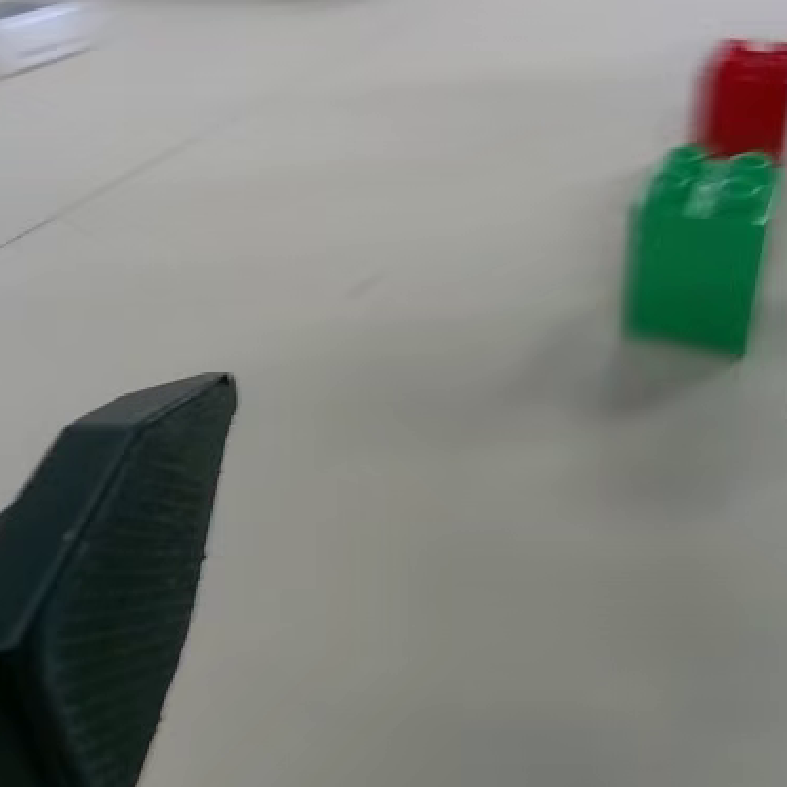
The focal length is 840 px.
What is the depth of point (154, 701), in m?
0.074
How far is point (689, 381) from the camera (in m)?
0.205
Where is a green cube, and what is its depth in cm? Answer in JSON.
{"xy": [701, 215], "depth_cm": 20.1}
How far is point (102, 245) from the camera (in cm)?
28.5
